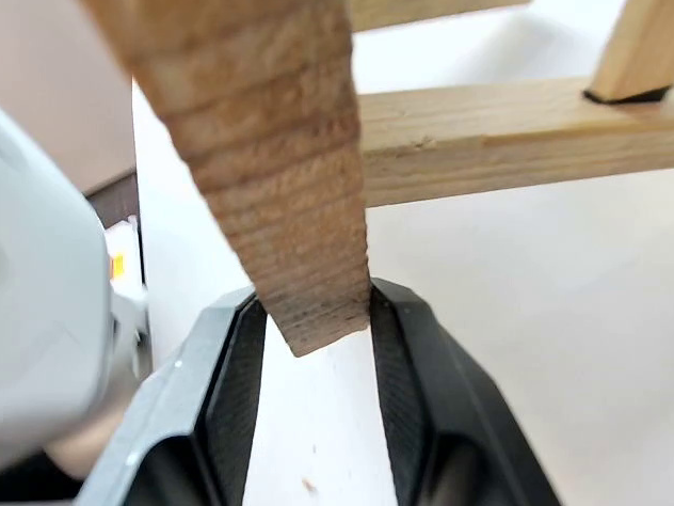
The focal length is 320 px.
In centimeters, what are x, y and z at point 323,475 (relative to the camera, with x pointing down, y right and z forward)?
(9.3, -0.6, 13.2)

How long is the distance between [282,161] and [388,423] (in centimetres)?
6.0

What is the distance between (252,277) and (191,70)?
0.040 metres

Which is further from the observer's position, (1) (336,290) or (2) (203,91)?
(1) (336,290)

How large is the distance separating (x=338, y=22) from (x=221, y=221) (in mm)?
37

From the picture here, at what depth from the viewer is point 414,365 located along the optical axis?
0.061 meters

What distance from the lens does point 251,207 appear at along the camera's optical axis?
0.200ft

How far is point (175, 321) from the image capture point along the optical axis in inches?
8.46

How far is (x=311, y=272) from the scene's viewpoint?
0.076 meters

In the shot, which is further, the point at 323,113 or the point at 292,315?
the point at 292,315

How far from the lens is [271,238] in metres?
0.066

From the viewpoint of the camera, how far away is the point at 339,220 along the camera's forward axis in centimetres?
6.8

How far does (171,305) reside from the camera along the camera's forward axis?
0.731ft

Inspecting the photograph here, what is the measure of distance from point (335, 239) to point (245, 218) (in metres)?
0.020

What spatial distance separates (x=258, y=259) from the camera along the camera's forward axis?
0.069 m

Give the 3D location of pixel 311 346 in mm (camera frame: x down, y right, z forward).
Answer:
(30, -8, 103)

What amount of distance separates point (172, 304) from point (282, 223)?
0.194m

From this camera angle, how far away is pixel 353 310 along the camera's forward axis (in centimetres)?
9.3

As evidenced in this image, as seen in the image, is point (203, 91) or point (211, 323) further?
point (211, 323)

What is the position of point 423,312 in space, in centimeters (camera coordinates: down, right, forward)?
(1.3, 1.9, 7.2)
